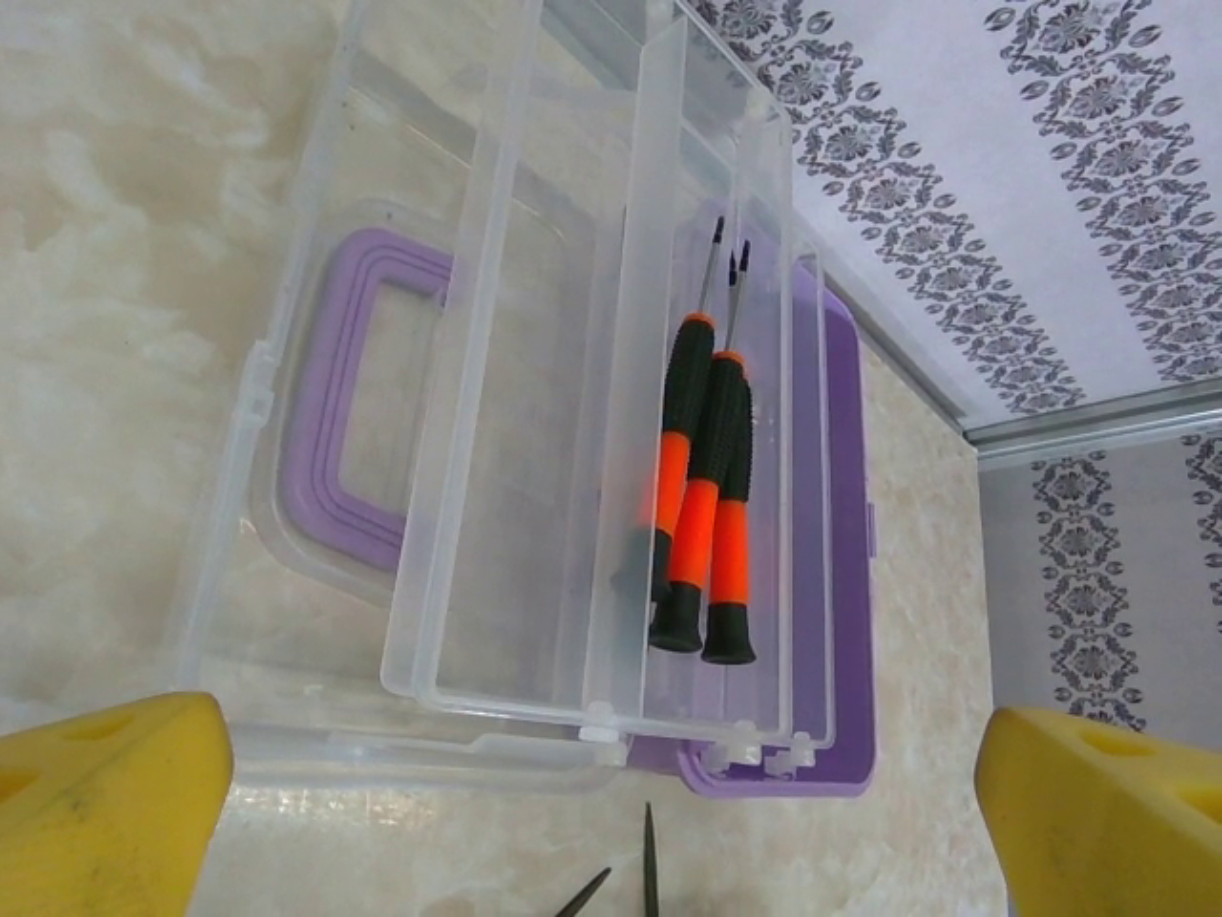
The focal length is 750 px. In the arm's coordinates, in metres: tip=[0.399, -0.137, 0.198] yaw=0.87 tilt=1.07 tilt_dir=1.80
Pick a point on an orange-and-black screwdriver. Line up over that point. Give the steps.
Orange-and-black screwdriver: at (676, 619)
Going straight down, the gripper lands at: (131, 721)
Error right in the picture ~ 0.090 m
Error up in the picture ~ 0.028 m
Picture right, in the arm's axes = (cos(yaw), sin(yaw)) = (cos(0.87), sin(0.87)) = (0.645, 0.764)
Picture up, in the arm's axes = (-sin(yaw), cos(yaw)) = (-0.764, 0.645)
Move = error right * picture right + error up * picture up = 0.090 * (0.645, 0.764) + 0.028 * (-0.764, 0.645) = (0.037, 0.087) m
New position = tip + move = (0.399, -0.137) + (0.037, 0.087) = (0.436, -0.050) m
Distance to move = sqrt(0.037**2 + 0.087**2) = 0.095 m
Already lined up (within 0.02 m)? 0.095 >= 0.02, so no
